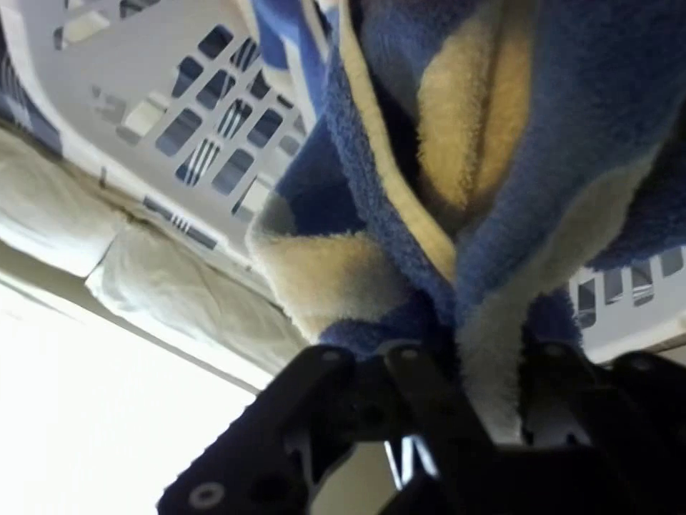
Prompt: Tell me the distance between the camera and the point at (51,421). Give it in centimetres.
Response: 135.2

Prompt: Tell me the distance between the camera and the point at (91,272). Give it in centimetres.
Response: 132.8

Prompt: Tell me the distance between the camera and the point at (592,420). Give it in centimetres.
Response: 9.1

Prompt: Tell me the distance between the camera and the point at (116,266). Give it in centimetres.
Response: 120.8

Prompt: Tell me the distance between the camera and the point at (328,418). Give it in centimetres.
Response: 10.4

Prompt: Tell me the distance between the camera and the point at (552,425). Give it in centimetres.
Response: 10.9

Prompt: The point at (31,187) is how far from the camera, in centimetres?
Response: 108.1

